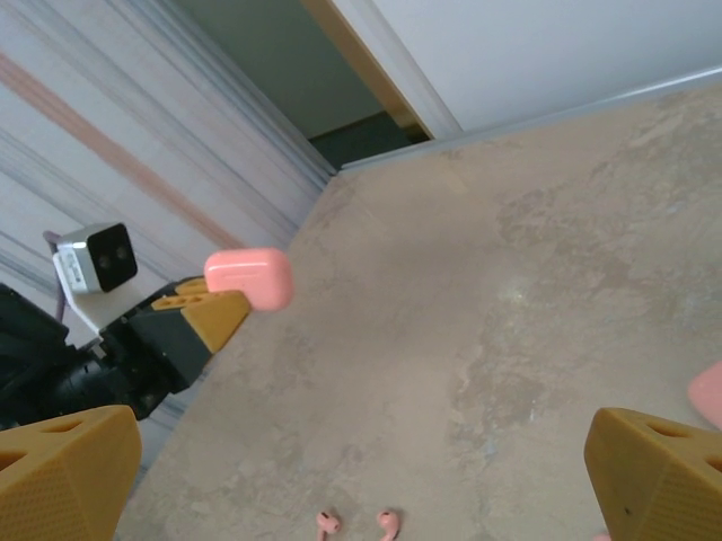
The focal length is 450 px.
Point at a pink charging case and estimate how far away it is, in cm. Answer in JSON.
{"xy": [254, 271], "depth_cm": 29.1}
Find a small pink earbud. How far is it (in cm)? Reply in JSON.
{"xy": [387, 519], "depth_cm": 36.7}
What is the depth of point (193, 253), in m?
0.809
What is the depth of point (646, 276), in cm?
35.7
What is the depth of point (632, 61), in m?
0.548
